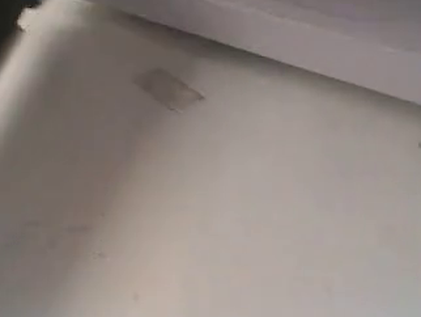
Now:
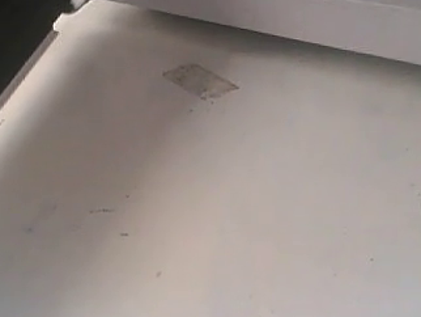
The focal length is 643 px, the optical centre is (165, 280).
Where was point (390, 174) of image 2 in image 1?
[344, 199]
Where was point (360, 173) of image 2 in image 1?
[317, 197]
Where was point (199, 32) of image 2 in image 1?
[166, 32]
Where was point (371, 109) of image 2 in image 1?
[330, 128]
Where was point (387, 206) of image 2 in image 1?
[341, 232]
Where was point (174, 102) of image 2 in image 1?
[143, 113]
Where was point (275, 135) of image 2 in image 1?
[239, 153]
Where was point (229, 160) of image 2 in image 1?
[197, 178]
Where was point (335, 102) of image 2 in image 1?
[296, 119]
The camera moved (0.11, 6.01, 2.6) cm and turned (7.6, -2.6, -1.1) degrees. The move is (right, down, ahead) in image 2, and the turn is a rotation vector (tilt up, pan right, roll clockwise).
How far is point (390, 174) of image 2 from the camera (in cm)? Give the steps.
In image 1: (344, 199)
Lens distortion: small
Without the rotation = (344, 199) rotated by (-7.6, 2.6, 1.1) degrees = (375, 288)
Shift in y = 288 - 174 = 114 px
Pixels from centre = 288 - 280 = 8 px
Depth = (focal length · move down - pixels from centre · move ahead) / shift = (643 · 6.01 - 8 · 2.6) / 114 = (3864.43 - 20.8) / 114 = 3843.63 / 114 = 33.7 cm
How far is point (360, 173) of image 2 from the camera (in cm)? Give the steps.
In image 1: (317, 197)
Lens distortion: small
Without the rotation = (317, 197) rotated by (-7.6, 2.6, 1.1) degrees = (348, 286)
Shift in y = 286 - 173 = 113 px
Pixels from centre = 286 - 280 = 6 px
Depth = (focal length · move down - pixels from centre · move ahead) / shift = (643 · 6.01 - 6 · 2.6) / 113 = (3864.43 - 15.6) / 113 = 3848.83 / 113 = 34.1 cm
